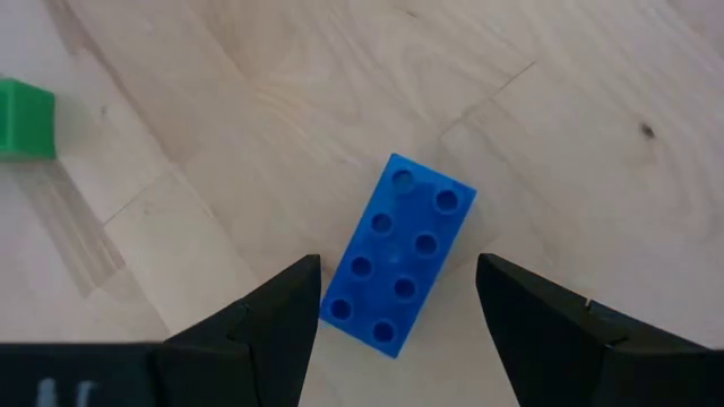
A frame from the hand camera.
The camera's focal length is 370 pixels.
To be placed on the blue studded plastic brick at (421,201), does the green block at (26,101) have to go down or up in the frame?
down
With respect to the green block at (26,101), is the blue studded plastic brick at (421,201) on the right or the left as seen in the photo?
right
